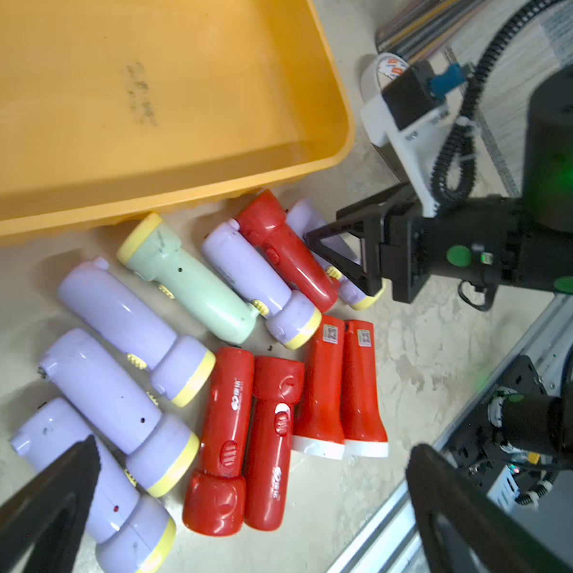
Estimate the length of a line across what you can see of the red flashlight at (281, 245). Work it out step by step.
Actual size ≈ 11.9 cm
Opposite edges: (249, 204), (330, 308)
Apparent size = √((330 − 249)² + (308 − 204)²) = 132 px
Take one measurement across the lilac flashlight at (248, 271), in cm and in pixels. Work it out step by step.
Actual size ≈ 11.7 cm
Opposite edges: (212, 232), (309, 337)
Apparent size = √((309 − 212)² + (337 − 232)²) = 143 px
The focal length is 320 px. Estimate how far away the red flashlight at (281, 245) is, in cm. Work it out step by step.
Distance from the camera = focal length × actual size / apparent size = 320 × 11.9 / 132 = 28.8 cm
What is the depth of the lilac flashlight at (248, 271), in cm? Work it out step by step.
Distance from the camera = focal length × actual size / apparent size = 320 × 11.7 / 143 = 26.2 cm
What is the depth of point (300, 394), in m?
0.266
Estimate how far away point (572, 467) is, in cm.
32.1
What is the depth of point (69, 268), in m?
0.249
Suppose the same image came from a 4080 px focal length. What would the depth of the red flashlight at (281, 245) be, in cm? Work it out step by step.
Distance from the camera = focal length × actual size / apparent size = 4080 × 11.9 / 132 = 367.8 cm
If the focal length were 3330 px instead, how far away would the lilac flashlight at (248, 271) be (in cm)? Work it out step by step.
Distance from the camera = focal length × actual size / apparent size = 3330 × 11.7 / 143 = 272.5 cm
